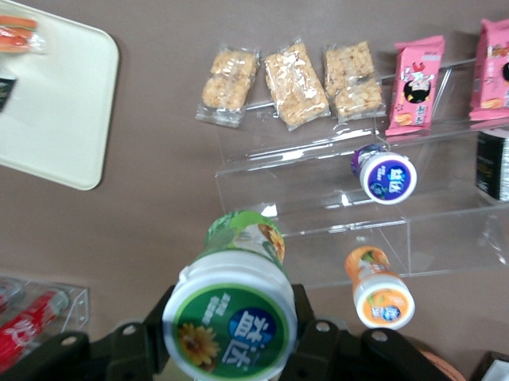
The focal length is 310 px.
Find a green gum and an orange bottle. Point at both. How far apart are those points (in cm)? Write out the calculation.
Green gum: at (231, 317), depth ≈ 11.8 cm
Orange bottle: at (380, 290), depth ≈ 29.3 cm
Gap across the image ≈ 13.6 cm
Depth gap = 29.3 − 11.8 = 17.5 cm
Total distance = √(gap across the image² + depth gap²) = √(13.6² + 17.5²) = 22.2 cm
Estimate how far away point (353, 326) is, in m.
0.578
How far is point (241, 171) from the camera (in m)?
0.511
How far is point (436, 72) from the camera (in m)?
0.382
